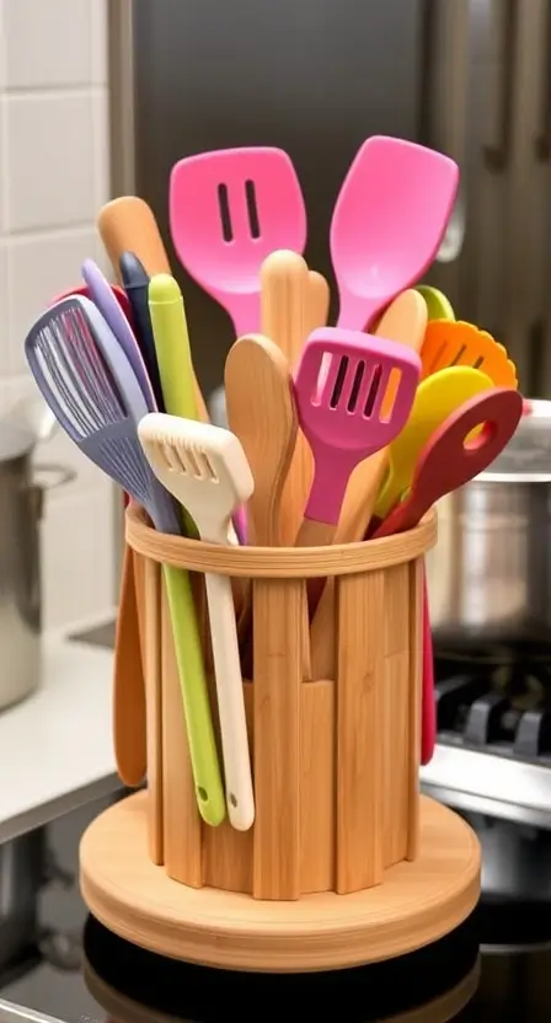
Operator: Depth estimate for the wooden spoon at (x=365, y=481), please.
Robot: 4.0 feet
Operator: What's the camera depth reading for the white silicone fork?
Robot: 3.9 feet
Operator: depth from camera for the round wooden base plate
Robot: 4.0 feet
Operator: Distance of the green silicone utensil at (x=175, y=577) from camera < 2 feet? Reply YES or NO.
Robot: NO
Operator: The bamboo utensil holder is less than 6.4 feet from camera, true? Reply YES or NO.
Robot: YES
Operator: Find the depth of point (x=506, y=571).
Robot: 4.9 feet
Operator: Which is further into the scene, point (x=348, y=352) or point (x=529, y=849)?
Robot: point (x=529, y=849)
Operator: how far the bamboo utensil holder at (x=299, y=774) from the white silicone fork at (x=212, y=512)
Robot: 0.5 feet
